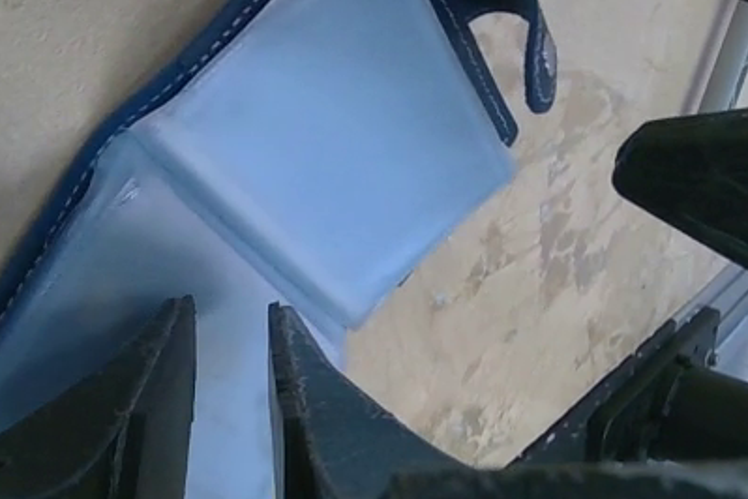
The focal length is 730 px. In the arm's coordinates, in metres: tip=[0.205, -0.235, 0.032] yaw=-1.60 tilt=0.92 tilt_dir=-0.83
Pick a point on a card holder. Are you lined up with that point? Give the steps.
Card holder: pixel (321, 136)
Spot straight below the gripper: (201, 305)
Offset right in the picture ~ 0.025 m
Offset up in the picture ~ 0.034 m
Picture right, in the arm's axes = (cos(yaw), sin(yaw)) = (cos(-1.60), sin(-1.60)) = (-0.029, -1.000)
Picture up, in the arm's axes = (-sin(yaw), cos(yaw)) = (1.000, -0.029)
Move = offset right * picture right + offset up * picture up = 0.025 * (-0.029, -1.000) + 0.034 * (1.000, -0.029) = (0.033, -0.026) m
Target = tip + move = (0.205, -0.235) + (0.033, -0.026) = (0.238, -0.261) m
Distance to move = sqrt(0.033**2 + (-0.026)**2) = 0.042 m
Lined up (within 0.02 m)? 0.042 >= 0.02, so no
